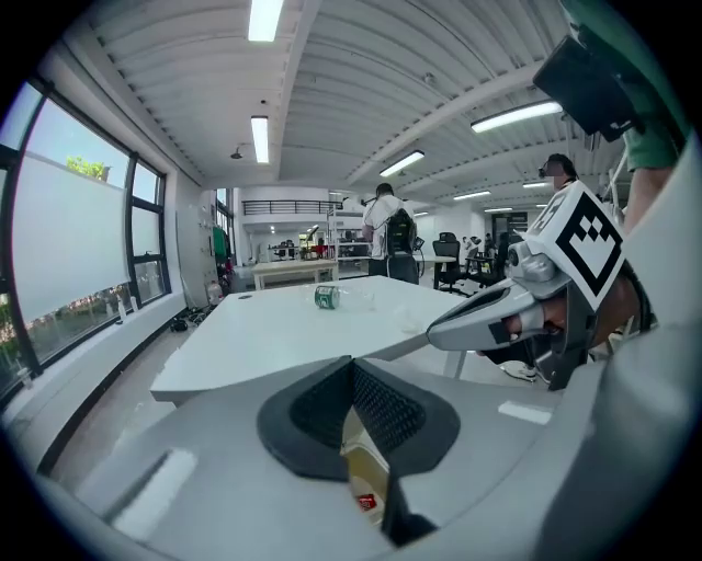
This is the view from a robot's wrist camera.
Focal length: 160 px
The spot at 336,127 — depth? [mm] 2001 mm
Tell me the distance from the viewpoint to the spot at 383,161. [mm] 2946 mm
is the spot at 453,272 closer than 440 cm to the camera Yep
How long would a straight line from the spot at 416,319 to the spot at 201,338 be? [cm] 48.5 cm
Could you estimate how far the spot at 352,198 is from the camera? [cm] 484.0 cm
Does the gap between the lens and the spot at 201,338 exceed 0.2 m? Yep
